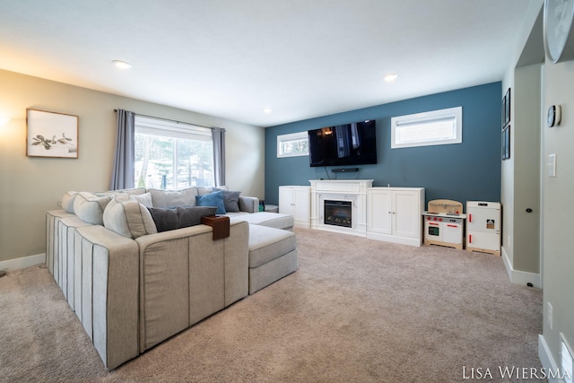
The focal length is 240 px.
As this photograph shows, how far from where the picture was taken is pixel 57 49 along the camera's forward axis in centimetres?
251

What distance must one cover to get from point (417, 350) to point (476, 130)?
358 cm

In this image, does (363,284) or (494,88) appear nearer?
(363,284)

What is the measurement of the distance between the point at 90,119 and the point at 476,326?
204 inches

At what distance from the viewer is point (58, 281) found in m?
2.41

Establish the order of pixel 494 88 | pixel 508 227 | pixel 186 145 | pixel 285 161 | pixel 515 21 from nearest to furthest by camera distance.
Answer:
pixel 515 21 < pixel 508 227 < pixel 494 88 < pixel 186 145 < pixel 285 161

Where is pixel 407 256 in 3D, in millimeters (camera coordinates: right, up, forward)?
(1673, -908, 3295)

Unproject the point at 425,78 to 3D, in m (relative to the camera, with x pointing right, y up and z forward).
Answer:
(1.95, 1.59, 3.35)

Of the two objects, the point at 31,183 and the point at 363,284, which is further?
the point at 31,183

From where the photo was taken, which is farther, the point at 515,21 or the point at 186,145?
the point at 186,145

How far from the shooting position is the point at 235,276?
2.05 meters

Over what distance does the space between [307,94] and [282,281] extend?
298 cm

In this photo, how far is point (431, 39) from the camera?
94.0 inches

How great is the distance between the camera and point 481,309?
1978 millimetres

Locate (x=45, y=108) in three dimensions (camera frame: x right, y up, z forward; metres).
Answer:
(-3.27, 1.13, 3.21)

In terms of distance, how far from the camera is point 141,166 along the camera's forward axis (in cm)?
421

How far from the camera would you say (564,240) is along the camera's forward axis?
3.62 ft

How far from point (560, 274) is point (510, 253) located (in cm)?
189

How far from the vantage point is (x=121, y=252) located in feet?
4.44

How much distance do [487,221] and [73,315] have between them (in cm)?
484

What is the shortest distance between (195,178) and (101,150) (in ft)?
5.37

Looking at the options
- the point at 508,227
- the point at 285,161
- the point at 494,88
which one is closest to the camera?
the point at 508,227

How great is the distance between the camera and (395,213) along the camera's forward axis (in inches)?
159
